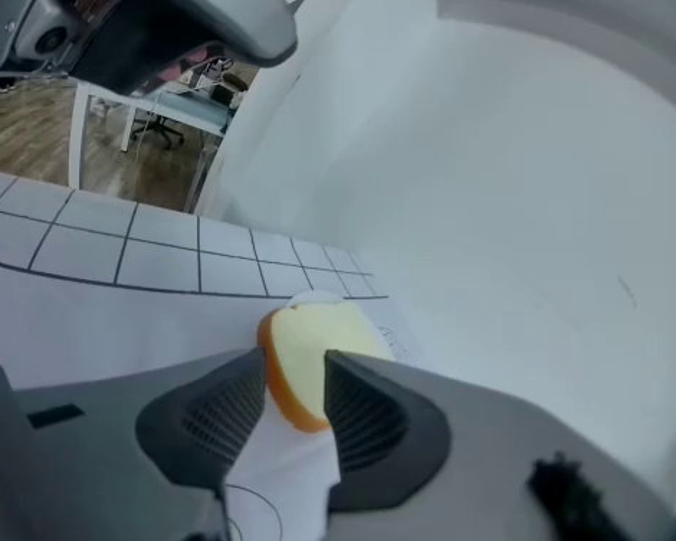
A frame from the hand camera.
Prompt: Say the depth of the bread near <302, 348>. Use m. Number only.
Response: 0.172

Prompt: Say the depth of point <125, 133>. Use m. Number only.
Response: 0.953

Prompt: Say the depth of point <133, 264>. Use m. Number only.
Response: 0.125

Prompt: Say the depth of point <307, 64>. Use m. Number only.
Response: 0.308

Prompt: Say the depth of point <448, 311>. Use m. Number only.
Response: 0.332

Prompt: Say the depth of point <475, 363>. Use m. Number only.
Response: 0.297

